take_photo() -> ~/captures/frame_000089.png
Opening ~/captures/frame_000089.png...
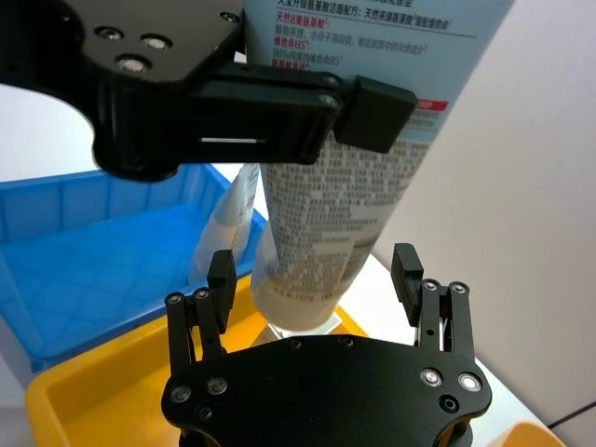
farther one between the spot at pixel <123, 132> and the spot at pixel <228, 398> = the spot at pixel <228, 398>
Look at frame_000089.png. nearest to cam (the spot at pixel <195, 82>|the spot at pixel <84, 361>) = the spot at pixel <195, 82>
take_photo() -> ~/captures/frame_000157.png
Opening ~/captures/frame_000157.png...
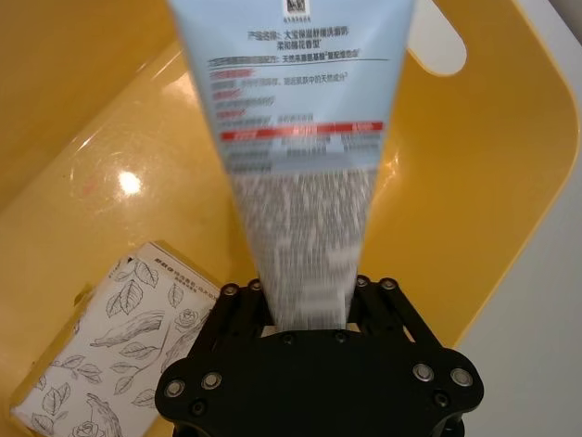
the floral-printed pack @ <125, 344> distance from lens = 17.2 centimeters
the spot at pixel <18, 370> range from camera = 19.3 centimeters
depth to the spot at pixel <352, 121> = 8.6 centimeters
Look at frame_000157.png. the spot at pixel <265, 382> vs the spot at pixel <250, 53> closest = the spot at pixel <250, 53>
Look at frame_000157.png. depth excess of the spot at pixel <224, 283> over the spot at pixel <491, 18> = 7.0 centimeters
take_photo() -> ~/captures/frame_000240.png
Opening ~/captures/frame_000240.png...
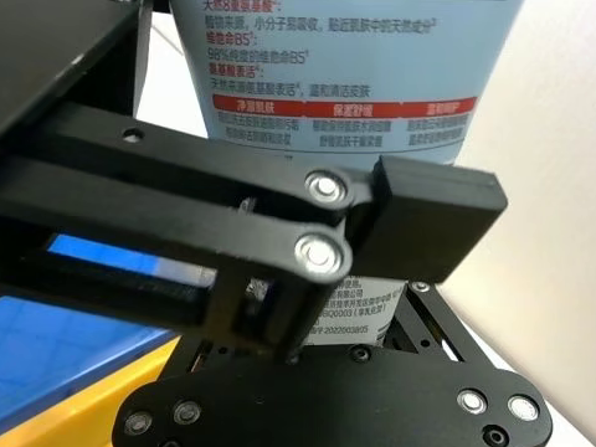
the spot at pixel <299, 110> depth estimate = 9.0 centimeters
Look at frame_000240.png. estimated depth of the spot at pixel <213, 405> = 10.9 centimeters
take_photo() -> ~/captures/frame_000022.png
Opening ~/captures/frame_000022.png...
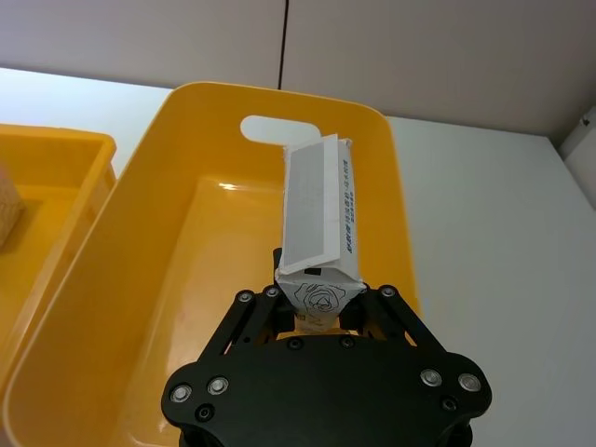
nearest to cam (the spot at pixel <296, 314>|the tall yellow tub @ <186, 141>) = the spot at pixel <296, 314>
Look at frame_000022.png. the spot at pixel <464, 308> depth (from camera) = 34.4 centimeters
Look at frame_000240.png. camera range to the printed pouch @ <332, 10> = 7.8 centimeters
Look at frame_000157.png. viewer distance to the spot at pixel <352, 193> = 9.7 centimeters
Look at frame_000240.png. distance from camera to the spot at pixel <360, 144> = 9.3 centimeters
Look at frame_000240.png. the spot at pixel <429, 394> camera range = 11.2 centimeters
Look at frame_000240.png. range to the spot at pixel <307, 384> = 11.3 centimeters
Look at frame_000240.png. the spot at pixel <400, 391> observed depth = 11.2 centimeters
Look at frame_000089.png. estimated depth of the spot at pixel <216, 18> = 7.6 centimeters
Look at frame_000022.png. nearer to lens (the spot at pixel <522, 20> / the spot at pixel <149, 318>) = the spot at pixel <149, 318>
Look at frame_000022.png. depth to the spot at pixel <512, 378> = 30.6 centimeters
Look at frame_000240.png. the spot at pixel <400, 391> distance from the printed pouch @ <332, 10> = 8.3 centimeters
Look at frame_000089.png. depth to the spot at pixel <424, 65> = 8.7 centimeters
